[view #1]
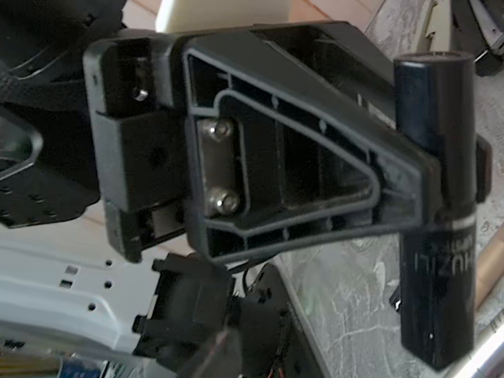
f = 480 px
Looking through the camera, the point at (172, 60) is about 147 mm away.
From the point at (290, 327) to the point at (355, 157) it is 434 mm.
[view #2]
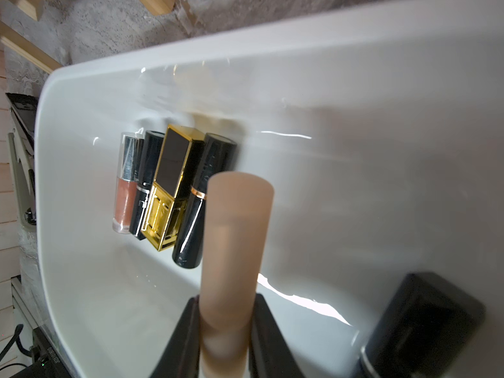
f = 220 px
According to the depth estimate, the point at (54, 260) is 148 mm from the camera.
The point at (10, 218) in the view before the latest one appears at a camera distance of 268 mm.
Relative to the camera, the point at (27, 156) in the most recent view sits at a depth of 270 mm.
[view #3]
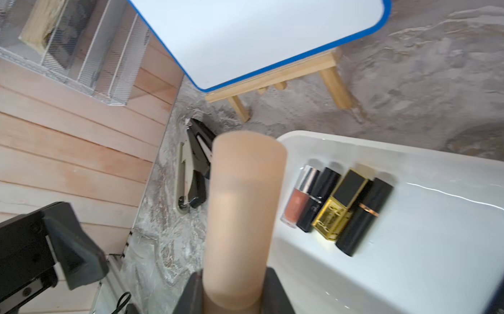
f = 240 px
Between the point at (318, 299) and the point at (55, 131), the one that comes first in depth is the point at (318, 299).
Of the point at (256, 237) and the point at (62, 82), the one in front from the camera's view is the point at (256, 237).
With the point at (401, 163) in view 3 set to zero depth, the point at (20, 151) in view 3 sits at 270 mm.
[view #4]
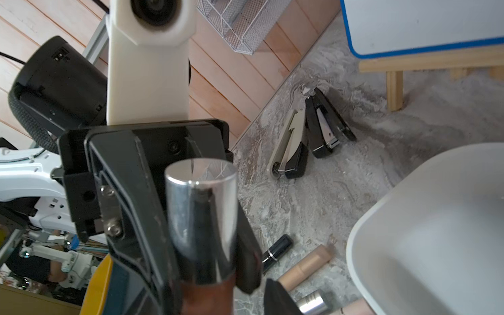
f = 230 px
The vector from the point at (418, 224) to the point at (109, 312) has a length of 716 mm.
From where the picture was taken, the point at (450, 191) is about 256 mm away.
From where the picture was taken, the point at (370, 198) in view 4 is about 330 mm away.
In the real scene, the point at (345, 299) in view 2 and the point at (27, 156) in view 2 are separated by 407 mm, point to point.
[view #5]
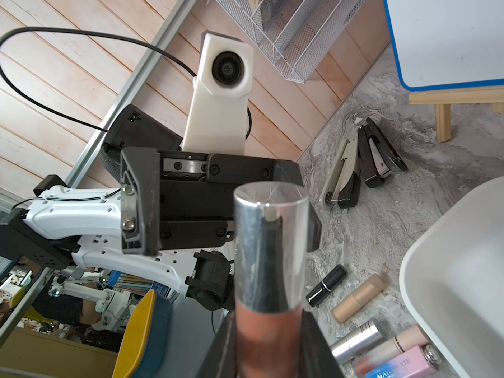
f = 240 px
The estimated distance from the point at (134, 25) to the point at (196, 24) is 134 mm.
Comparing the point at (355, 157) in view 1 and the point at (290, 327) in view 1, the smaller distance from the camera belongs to the point at (355, 157) in view 1.
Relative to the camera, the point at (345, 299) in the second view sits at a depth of 108 mm.
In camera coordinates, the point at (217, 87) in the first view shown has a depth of 146 mm.
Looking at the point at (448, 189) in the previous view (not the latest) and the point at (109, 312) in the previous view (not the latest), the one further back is the point at (109, 312) in the previous view (not the latest).
